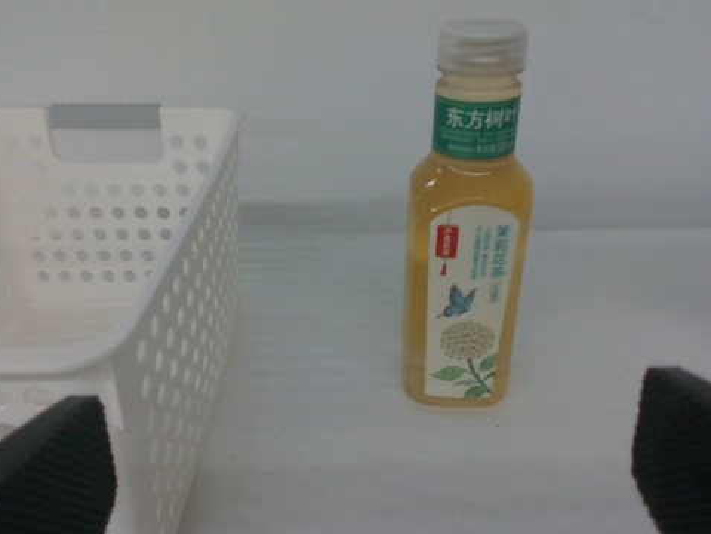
> The yellow bottle near (467, 223) to the dustbin near (65, 310), how far?
303mm
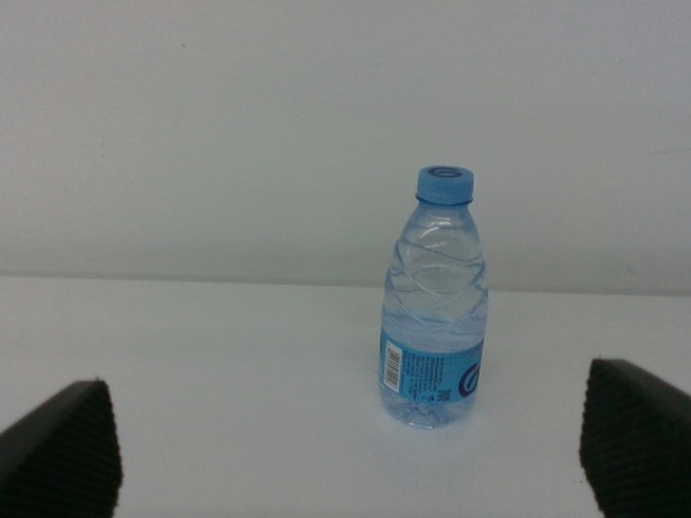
> The bottle near (439, 305) to the spot at (143, 241), how far?
384mm
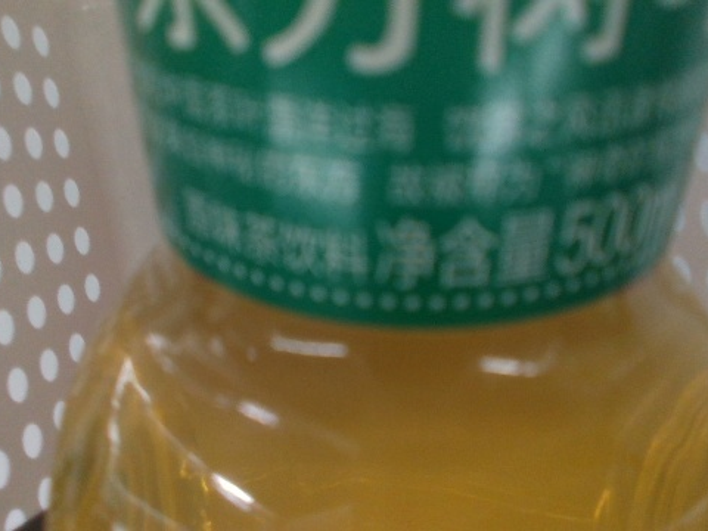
> The spot at (303, 223) to the spot at (601, 105), how far?
129mm
